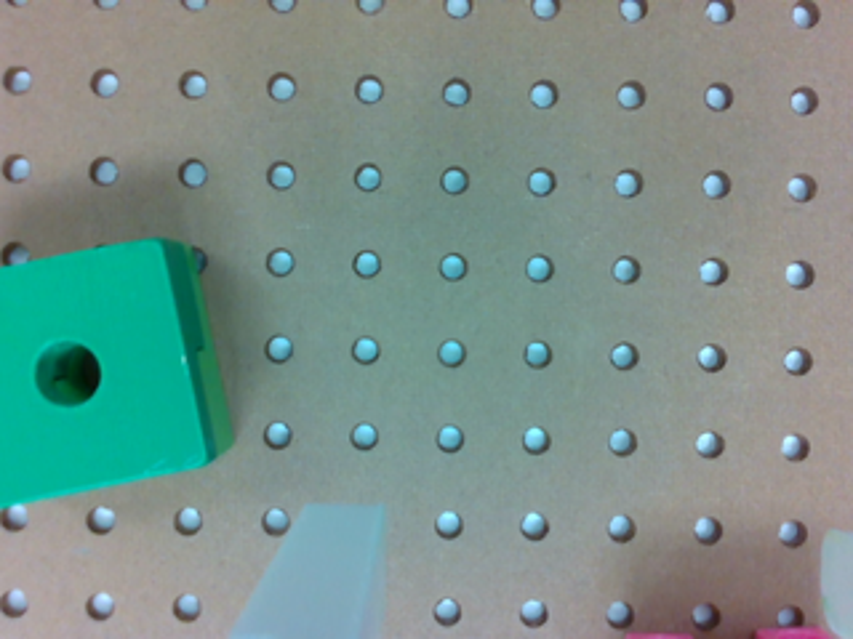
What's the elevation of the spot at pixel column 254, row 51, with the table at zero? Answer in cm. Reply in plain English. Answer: Its height is 0.0 cm.
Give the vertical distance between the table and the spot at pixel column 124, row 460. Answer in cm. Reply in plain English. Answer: Its height is 3.0 cm.
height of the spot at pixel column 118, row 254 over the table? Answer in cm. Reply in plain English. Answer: Its height is 3.0 cm.
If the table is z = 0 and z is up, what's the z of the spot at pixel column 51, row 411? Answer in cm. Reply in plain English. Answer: It's 3.0 cm up.
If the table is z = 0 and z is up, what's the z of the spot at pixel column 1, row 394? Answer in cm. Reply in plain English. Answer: Its height is 3.0 cm.
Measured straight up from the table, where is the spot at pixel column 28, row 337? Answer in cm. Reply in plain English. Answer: It's 3.0 cm up.
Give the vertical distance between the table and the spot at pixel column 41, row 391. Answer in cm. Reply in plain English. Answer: Its height is 2.8 cm.
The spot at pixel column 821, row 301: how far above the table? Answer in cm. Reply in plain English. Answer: It's 0.0 cm up.
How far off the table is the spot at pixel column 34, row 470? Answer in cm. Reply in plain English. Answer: Its height is 3.0 cm.
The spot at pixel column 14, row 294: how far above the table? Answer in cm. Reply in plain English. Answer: Its height is 3.0 cm.
